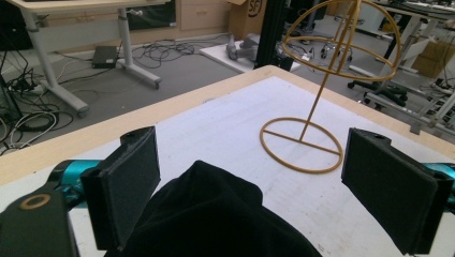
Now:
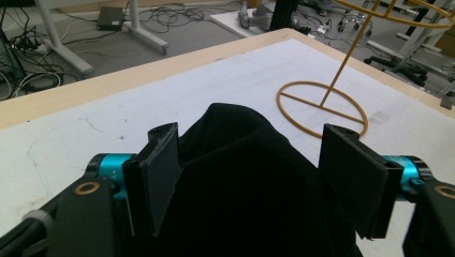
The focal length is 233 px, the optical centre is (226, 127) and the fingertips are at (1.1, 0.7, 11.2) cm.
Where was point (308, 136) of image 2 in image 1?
[289, 170]
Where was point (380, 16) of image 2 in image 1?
[333, 73]
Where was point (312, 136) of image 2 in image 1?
[294, 170]
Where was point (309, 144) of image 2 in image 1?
[290, 178]
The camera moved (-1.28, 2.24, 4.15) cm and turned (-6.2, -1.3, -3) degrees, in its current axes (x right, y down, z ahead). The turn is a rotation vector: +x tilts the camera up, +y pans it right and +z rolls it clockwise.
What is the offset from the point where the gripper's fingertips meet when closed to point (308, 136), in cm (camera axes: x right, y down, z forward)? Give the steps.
In image 1: (289, 170)
Lens distortion: small
Without the rotation = (289, 170) rotated by (6.2, 1.3, 3) degrees = (292, 148)
Disparity in x = 292 - 308 = -16 px
Pixels from centre = 292 - 226 = 66 px
Depth = (focal length × move right - pixels from centre × move ahead) / disparity = (233 × (-1.28) - 66 × 4.15) / (-16) = (-298.24 - 273.9) / (-16) = -572.14 / (-16) = 35.8 cm
Right of the camera = (x - centre x) × depth / focal length = (308 - 226) × 35.8 / 233 = 12.6 cm
Down from the camera = (y - centre y) × depth / focal length = (136 - 127) × 35.8 / 233 = 1.4 cm
Offset = (right, down, depth) - fingertips = (12.6, 1.4, 35.8) - (1.1, 0.7, 11.2) = (11.5, 0.7, 24.6) cm
Would closing now pinch that exact spot? no
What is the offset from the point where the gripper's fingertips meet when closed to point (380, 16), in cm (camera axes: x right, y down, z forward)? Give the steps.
In image 1: (333, 73)
Lens distortion: small
Without the rotation = (333, 73) rotated by (6.2, 1.3, 3) degrees = (346, 51)
Disparity in y = 51 - 16 = 35 px
Pixels from centre = 51 - 127 = -76 px
Depth = (focal length × move down - pixels from centre × move ahead) / disparity = (233 × 2.24 - (-76) × 4.15) / 35 = (521.92 - (-315.4)) / 35 = 837.32 / 35 = 23.9 cm
Right of the camera ≈ 16.0 cm
Down from the camera ≈ -11.5 cm
Offset = (right, down, depth) - fingertips = (16.0, -11.5, 23.9) - (1.1, 0.7, 11.2) = (14.9, -12.2, 12.7) cm
Would closing now pinch that exact spot? no
